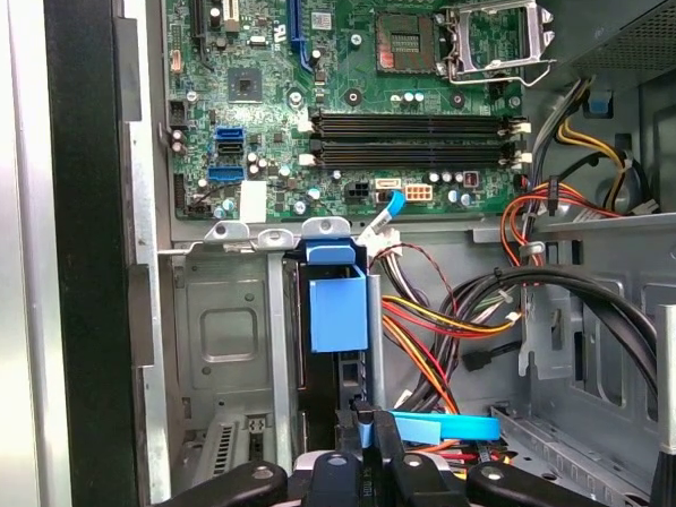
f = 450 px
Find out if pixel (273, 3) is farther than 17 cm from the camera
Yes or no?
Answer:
Yes.
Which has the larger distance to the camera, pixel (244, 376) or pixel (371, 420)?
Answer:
pixel (244, 376)
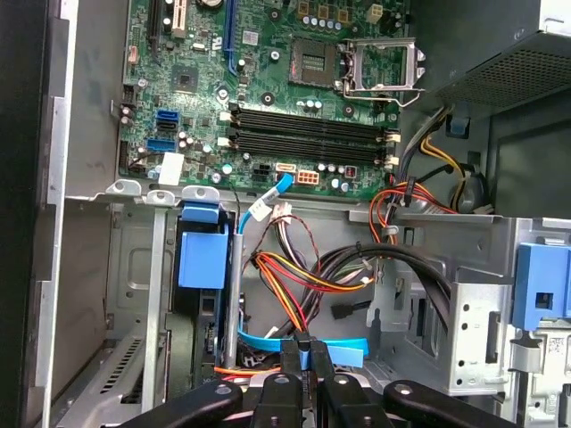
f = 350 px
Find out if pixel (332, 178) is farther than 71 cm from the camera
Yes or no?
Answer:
No.
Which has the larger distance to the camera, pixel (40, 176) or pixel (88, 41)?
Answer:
pixel (88, 41)
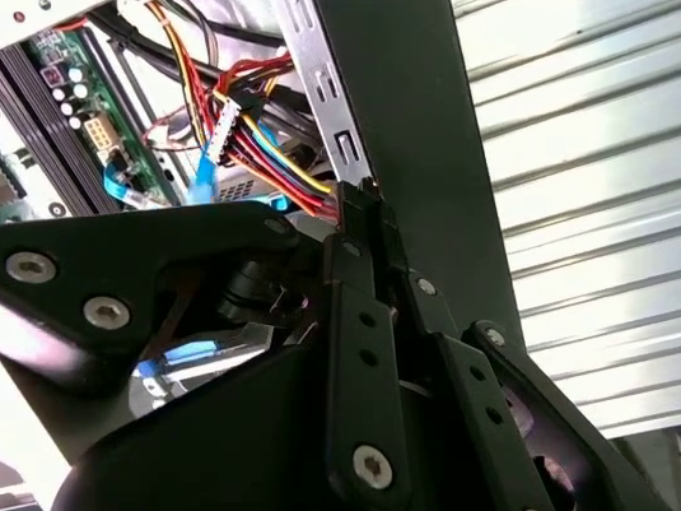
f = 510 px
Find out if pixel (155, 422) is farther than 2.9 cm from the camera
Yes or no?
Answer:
Yes.
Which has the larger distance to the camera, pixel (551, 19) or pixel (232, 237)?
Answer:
pixel (551, 19)
